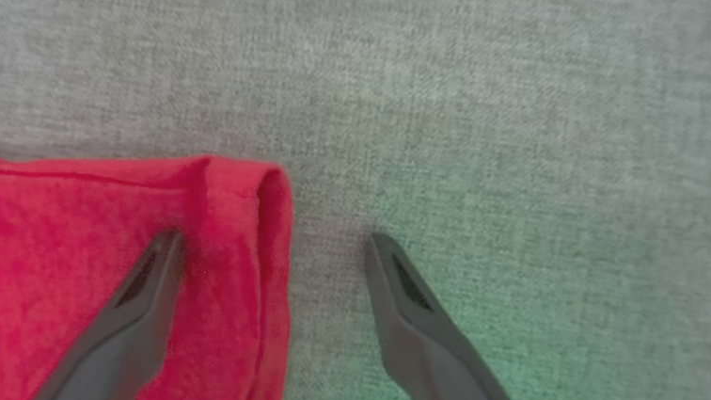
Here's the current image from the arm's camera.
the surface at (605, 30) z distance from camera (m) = 0.121
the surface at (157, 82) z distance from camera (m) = 0.109
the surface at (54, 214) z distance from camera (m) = 0.110
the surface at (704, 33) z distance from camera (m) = 0.123
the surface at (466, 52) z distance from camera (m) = 0.117
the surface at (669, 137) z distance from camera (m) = 0.121
